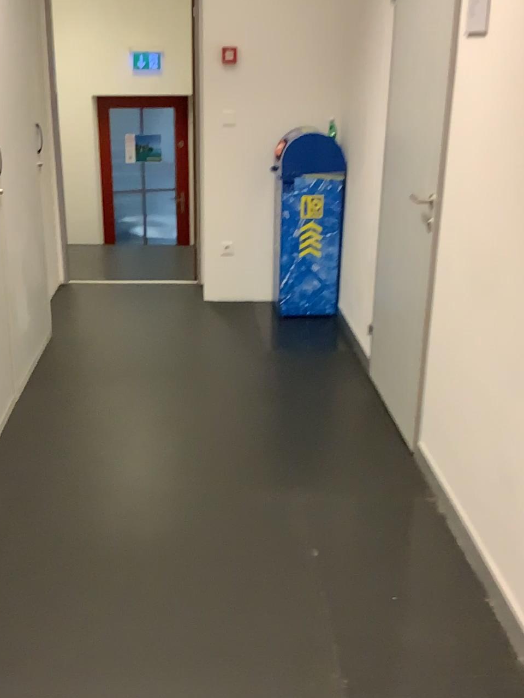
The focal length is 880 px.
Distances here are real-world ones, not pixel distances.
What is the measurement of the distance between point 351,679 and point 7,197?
2.57 metres

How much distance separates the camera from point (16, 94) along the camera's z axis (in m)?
4.14

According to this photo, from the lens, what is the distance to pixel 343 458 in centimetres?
348

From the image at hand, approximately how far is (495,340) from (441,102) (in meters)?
1.00

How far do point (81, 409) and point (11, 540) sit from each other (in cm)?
113

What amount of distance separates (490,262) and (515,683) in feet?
3.93

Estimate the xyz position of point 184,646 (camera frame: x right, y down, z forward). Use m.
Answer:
(-0.21, 0.80, 2.34)

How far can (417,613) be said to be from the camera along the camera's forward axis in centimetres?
250

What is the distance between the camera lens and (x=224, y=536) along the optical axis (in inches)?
114

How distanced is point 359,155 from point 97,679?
3407mm

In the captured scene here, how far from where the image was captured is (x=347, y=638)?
239cm

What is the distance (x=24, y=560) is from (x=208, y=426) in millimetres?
1213

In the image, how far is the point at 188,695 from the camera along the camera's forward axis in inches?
84.8

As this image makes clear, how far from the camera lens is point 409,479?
130 inches

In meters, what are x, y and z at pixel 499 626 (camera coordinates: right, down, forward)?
(0.66, 0.78, 2.45)

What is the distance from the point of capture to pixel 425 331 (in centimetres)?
337

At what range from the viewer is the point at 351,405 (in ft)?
13.1

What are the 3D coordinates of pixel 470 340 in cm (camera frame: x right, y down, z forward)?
(67, -3, 285)
